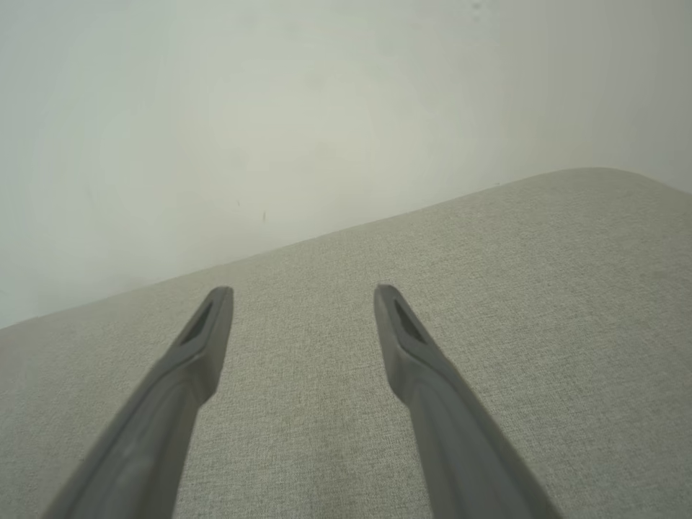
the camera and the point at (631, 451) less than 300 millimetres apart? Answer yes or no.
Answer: yes
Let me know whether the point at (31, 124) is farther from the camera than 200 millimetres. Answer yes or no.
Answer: yes
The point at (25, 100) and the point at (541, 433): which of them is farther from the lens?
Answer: the point at (25, 100)
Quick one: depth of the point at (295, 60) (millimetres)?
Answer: 526 millimetres
